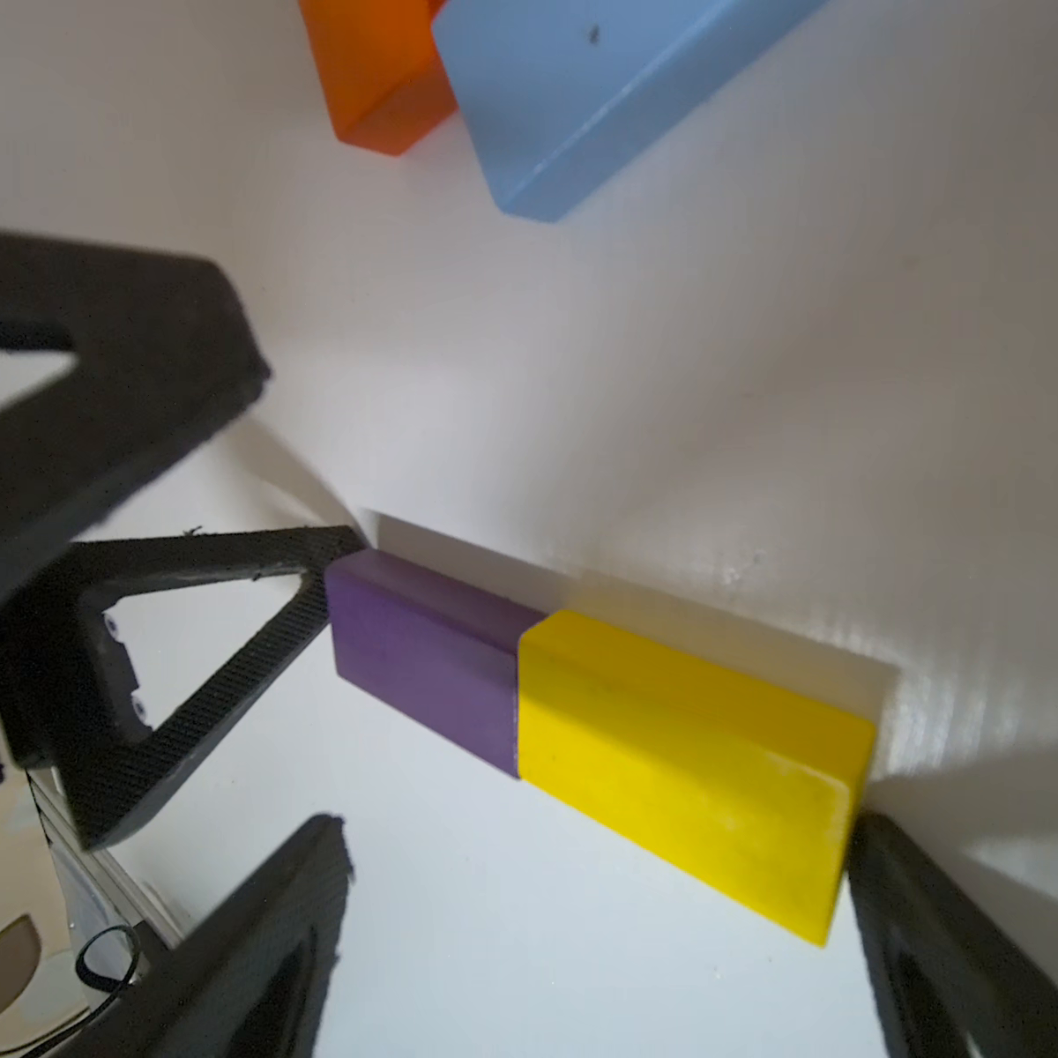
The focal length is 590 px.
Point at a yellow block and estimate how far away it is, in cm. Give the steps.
Position in the image: (717, 765)
Opposite edges: (519, 712), (848, 834)
Size in the image = sqrt((848 - 519)^2 + (834 - 712)^2) = 351 px
True size ≈ 5.5 cm
Depth = focal length * true size / size in the image = 590 * 5.5 / 351 = 9.2 cm
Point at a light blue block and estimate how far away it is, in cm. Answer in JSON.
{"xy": [576, 78], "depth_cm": 7.7}
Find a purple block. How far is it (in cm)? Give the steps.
Position in the image: (422, 633)
Opposite edges: (406, 713), (457, 581)
Size in the image = sqrt((457 - 406)^2 + (713 - 581)^2) = 142 px
True size ≈ 3.0 cm
Depth = focal length * true size / size in the image = 590 * 3.0 / 142 = 12.5 cm
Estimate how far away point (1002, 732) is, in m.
0.081
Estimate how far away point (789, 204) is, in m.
0.077
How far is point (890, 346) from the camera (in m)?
0.076
